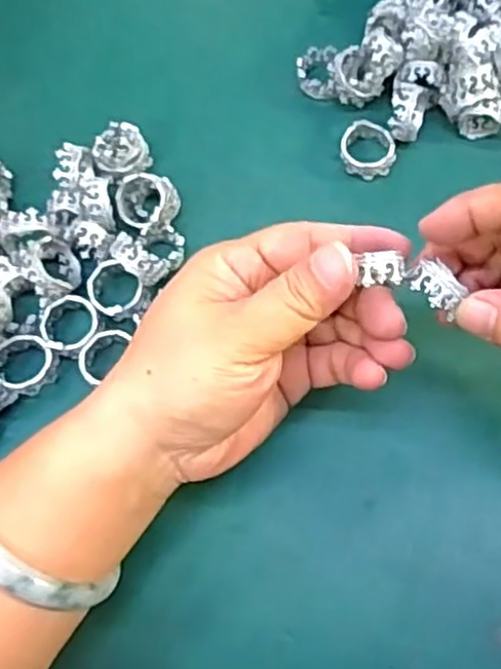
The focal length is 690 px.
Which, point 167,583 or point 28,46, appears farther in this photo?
point 28,46

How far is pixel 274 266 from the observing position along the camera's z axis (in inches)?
10.20

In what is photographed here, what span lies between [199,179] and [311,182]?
0.057m

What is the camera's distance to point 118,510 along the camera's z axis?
0.834 ft

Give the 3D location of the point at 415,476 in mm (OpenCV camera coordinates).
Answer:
(72, 62, 294)

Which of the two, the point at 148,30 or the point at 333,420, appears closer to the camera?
the point at 333,420

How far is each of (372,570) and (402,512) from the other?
2.8cm

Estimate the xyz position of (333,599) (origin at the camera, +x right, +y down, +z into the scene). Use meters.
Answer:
(0.035, 0.110, 0.285)

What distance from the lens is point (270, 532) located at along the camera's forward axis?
0.295 metres

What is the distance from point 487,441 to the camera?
296mm

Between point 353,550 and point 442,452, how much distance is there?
0.057 meters

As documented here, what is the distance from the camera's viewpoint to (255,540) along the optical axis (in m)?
0.295

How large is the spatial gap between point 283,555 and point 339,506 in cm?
3.1

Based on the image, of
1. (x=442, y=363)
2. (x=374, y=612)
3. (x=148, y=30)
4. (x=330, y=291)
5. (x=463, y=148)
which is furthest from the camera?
(x=148, y=30)

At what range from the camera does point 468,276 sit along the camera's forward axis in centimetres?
26.4

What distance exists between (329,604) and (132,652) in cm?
8.1

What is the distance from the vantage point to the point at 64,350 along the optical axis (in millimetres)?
331

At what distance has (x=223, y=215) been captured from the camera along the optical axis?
13.94 inches

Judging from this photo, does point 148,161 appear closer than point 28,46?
Yes

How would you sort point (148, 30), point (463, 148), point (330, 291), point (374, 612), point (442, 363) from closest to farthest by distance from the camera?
point (330, 291) < point (374, 612) < point (442, 363) < point (463, 148) < point (148, 30)

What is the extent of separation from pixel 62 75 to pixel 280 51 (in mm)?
124

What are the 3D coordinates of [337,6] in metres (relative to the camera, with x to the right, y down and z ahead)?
(0.051, -0.188, 0.397)

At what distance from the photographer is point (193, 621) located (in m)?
0.288
